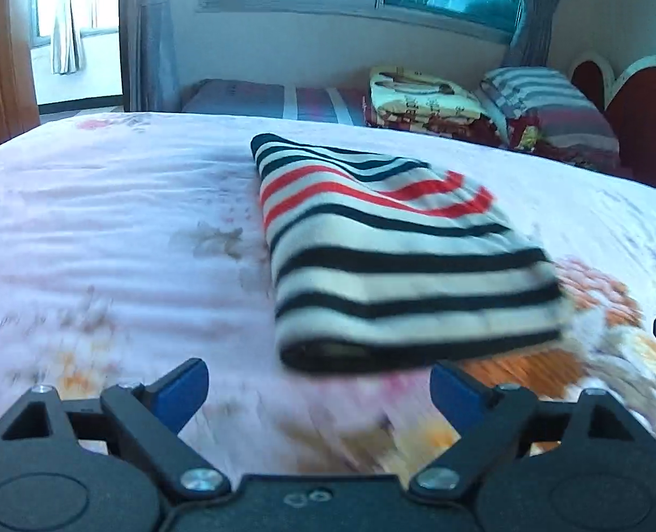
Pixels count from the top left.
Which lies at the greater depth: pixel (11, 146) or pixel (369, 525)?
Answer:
pixel (11, 146)
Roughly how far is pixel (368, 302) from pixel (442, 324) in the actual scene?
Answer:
48 millimetres
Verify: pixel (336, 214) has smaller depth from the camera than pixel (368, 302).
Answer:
nope
